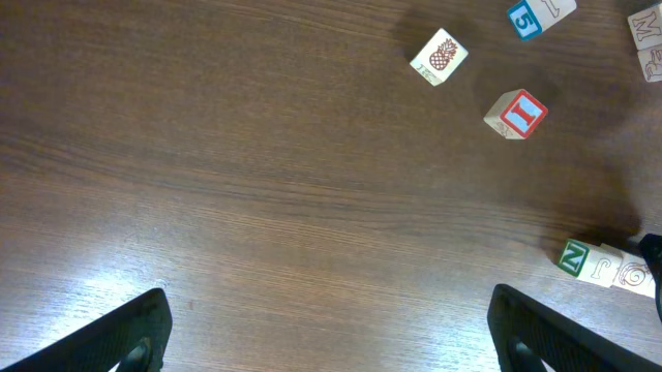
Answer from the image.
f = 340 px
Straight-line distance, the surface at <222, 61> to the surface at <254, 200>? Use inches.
roughly 5.1 inches
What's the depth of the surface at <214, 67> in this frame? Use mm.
roughly 299 millimetres
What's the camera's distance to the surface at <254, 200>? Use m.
roughly 0.316 metres
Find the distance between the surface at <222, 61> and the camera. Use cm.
roughly 29.8 centimetres
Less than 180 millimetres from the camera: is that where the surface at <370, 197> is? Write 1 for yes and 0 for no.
0
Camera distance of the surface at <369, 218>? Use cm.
roughly 31.7 centimetres
